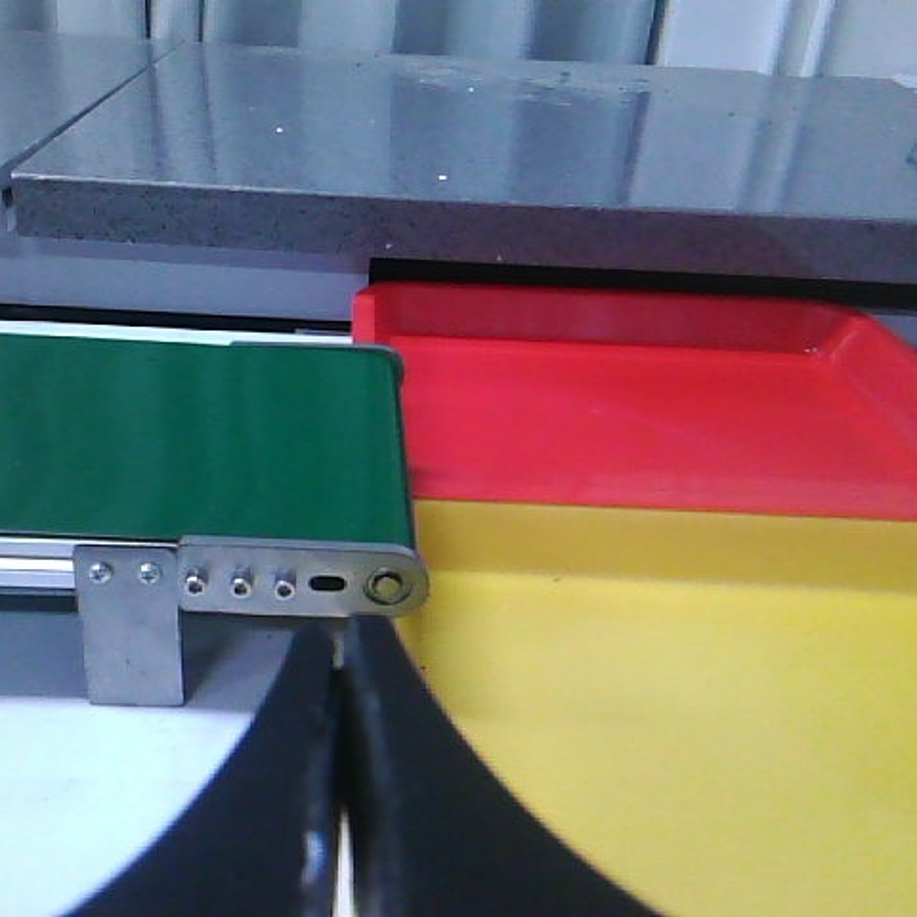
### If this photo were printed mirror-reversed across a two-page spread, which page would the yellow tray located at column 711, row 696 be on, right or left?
left

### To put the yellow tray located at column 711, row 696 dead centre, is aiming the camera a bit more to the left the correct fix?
no

